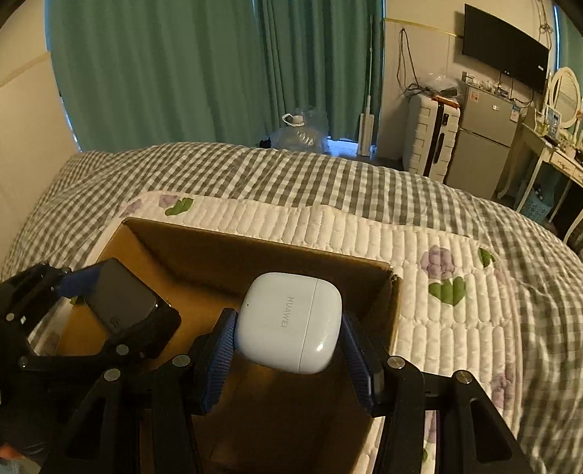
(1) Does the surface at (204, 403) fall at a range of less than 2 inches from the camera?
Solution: No
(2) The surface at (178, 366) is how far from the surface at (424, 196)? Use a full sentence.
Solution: The surface at (178, 366) lies at a distance from the surface at (424, 196) of about 14.1 inches.
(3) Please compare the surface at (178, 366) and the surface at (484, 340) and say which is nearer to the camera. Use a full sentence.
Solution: Of the surface at (178, 366) and the surface at (484, 340), the one in front from the camera's view is the surface at (178, 366).
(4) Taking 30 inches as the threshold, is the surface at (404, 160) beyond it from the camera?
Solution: Yes
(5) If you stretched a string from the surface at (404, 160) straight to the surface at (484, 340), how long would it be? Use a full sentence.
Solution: A straight line from the surface at (404, 160) to the surface at (484, 340) would be 68.3 inches long.
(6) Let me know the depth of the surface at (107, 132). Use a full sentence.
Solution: The surface at (107, 132) lies at roughly 28.7 inches from the camera.
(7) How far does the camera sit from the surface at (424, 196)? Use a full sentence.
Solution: From where the picture was taken, the surface at (424, 196) is about 12.5 inches away.
